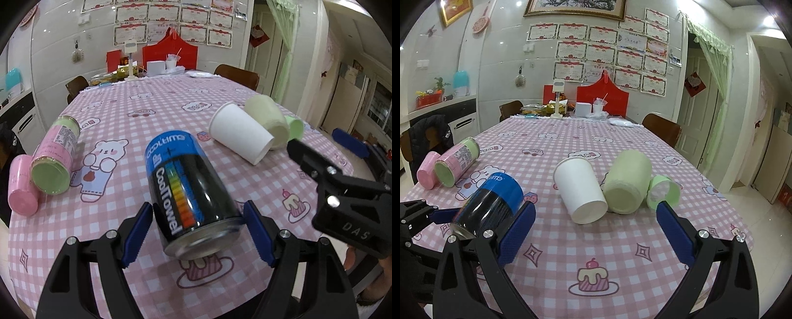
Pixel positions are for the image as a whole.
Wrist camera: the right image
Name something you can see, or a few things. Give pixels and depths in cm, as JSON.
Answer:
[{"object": "white paper cup", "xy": [579, 190], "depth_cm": 19.8}, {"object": "pale green cup", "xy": [626, 181], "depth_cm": 20.9}]

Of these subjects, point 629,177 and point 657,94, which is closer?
point 629,177

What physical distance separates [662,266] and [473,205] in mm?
239

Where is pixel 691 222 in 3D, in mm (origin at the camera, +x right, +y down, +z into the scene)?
(177, 114, 220)

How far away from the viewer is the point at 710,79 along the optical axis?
1463 millimetres

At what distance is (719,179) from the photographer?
163.4 cm

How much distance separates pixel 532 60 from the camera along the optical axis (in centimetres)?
106.5

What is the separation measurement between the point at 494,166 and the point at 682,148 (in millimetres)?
2518

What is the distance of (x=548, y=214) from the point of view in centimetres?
21.8

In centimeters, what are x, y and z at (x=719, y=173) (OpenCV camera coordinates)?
(178.3, 18.1, 163.5)

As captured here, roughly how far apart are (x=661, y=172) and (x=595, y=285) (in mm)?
334

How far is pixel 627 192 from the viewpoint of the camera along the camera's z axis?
20.6 centimetres

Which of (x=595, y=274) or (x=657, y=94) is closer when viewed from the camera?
(x=595, y=274)

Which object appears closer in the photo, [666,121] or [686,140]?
[666,121]

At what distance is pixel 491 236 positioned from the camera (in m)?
0.061

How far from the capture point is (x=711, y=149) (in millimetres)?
1681

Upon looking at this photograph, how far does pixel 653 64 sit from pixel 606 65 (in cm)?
46.2

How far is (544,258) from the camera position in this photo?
149 mm
